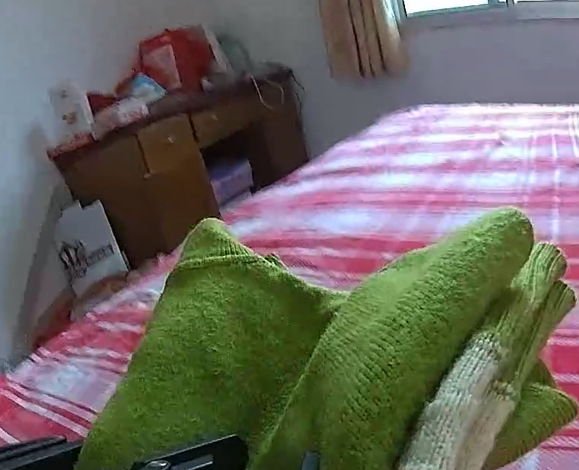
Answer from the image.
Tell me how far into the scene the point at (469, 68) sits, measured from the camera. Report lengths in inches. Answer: around 79.7 inches
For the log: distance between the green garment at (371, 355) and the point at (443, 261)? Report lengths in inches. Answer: around 1.3 inches
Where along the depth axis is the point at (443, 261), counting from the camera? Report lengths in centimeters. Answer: around 11.1 centimeters
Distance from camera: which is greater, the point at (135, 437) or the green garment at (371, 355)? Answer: the point at (135, 437)
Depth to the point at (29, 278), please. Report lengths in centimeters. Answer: around 181.4 centimeters
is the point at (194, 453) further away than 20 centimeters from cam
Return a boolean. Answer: false
